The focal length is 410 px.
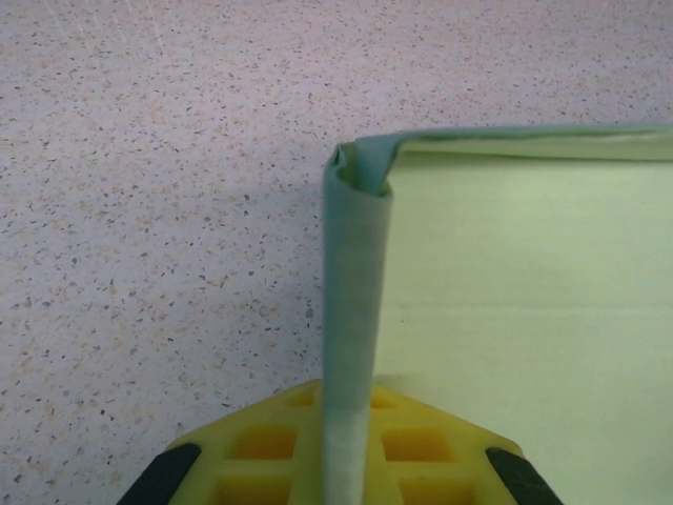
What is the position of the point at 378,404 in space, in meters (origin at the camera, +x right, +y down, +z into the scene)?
(0.008, 0.030, 0.079)

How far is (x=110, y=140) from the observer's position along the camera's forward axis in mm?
266

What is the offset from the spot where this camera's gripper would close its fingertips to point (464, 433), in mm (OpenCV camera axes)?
(20, -4, -27)

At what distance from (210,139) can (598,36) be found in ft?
1.171

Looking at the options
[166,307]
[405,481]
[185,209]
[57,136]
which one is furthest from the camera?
[57,136]

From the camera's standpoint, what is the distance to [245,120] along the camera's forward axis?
0.283 m

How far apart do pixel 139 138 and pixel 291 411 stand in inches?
9.93

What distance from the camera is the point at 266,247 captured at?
0.230m

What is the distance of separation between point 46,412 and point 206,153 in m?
0.166

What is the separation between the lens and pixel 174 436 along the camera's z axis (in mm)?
178

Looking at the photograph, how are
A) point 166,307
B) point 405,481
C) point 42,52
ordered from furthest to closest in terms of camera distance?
point 42,52 → point 166,307 → point 405,481

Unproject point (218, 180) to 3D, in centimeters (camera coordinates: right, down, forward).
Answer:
(-7.3, -4.4, 25.3)

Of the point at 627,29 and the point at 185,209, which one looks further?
the point at 627,29

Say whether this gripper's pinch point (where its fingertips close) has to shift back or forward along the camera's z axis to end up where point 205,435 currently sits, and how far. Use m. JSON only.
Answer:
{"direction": "back", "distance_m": 0.027}

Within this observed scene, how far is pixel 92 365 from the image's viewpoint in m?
0.191

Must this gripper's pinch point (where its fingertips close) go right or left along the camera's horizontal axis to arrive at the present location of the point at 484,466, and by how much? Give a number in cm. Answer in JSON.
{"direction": "right", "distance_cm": 2.0}

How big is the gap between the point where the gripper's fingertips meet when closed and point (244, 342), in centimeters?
11.8

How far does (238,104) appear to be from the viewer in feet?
0.954

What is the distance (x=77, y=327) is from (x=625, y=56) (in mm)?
459

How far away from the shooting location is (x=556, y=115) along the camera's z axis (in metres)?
0.306

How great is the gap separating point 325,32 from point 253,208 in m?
0.194

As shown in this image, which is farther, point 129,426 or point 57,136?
point 57,136

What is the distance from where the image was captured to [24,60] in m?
0.304

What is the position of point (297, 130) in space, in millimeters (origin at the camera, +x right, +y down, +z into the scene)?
(-27, -83, 280)

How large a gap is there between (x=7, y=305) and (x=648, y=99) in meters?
0.455

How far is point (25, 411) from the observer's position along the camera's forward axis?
0.179m

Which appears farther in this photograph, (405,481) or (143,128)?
(143,128)
